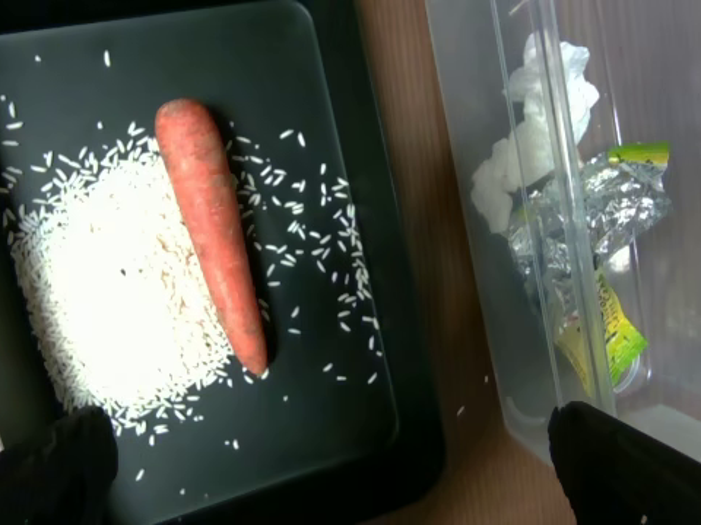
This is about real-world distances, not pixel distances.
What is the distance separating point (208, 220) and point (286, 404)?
0.109 m

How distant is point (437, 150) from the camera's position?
0.894ft

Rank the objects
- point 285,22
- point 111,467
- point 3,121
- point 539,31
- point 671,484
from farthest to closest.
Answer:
1. point 285,22
2. point 3,121
3. point 539,31
4. point 111,467
5. point 671,484

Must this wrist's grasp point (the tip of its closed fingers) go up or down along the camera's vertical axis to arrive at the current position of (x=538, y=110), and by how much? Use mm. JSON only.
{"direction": "up", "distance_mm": 97}

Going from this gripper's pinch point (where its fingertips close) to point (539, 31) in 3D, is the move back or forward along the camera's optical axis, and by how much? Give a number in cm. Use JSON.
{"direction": "forward", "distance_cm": 8.1}

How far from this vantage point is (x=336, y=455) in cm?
26.6

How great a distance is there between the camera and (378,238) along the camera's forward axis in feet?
0.817

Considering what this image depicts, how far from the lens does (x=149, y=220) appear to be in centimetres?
23.0

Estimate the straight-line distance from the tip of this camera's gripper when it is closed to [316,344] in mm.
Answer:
164

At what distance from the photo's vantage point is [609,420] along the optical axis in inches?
3.26

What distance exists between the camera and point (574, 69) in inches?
9.86

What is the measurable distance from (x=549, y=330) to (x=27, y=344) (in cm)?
24.5

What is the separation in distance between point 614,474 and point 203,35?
9.54 inches

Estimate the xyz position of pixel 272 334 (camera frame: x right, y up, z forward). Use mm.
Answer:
(-42, -38, 251)

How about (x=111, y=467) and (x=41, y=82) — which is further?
(x=41, y=82)

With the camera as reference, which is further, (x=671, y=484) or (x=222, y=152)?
(x=222, y=152)

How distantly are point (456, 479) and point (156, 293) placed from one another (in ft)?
0.679

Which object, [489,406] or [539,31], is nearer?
[539,31]

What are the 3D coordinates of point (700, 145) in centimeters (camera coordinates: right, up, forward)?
(19.2, 6.5, 26.7)

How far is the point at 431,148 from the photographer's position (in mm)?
271

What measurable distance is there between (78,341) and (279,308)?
10.0 cm

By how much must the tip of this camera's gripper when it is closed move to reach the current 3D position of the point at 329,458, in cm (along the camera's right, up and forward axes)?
(-0.7, -7.6, 17.0)

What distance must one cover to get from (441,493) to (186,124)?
0.253 m

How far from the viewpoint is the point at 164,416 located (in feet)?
0.780

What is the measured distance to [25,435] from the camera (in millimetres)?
198

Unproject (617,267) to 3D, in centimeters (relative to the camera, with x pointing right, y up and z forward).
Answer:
(16.9, -0.3, 30.8)

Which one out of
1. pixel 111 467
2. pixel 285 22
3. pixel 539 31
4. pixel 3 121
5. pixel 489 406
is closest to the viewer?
pixel 111 467
